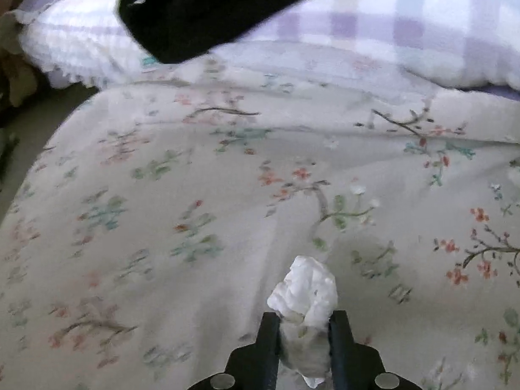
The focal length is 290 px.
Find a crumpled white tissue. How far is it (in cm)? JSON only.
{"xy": [305, 290], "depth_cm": 10.7}
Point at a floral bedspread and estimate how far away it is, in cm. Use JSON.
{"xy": [178, 227], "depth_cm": 14.2}
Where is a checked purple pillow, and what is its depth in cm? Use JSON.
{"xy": [453, 23], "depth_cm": 9.8}
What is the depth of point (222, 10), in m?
0.147
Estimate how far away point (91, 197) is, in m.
0.161
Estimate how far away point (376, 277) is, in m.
0.122
